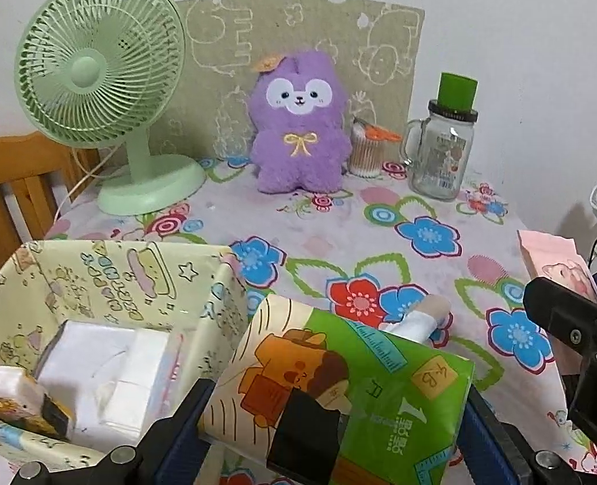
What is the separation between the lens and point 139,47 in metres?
0.30

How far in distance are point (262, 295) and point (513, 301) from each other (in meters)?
0.26

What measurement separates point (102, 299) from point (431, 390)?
257 mm

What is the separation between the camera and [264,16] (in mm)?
469

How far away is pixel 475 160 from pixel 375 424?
2.117ft

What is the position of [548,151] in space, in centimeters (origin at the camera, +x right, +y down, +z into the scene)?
(50.3, -20.7, 57.8)

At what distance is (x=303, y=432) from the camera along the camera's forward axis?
3.36 inches

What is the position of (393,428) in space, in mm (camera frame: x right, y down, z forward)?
(25, 50, 83)

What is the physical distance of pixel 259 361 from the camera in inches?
3.97

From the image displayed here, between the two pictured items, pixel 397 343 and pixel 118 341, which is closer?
pixel 397 343

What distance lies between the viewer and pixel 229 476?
191mm

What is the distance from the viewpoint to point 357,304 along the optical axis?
0.32 metres

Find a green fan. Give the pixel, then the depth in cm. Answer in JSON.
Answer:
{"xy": [99, 79], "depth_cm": 30.6}

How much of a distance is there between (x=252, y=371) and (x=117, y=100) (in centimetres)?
36.1

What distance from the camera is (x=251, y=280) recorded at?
34.6cm

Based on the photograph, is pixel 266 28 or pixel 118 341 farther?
pixel 266 28

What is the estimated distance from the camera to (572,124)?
53.6 centimetres
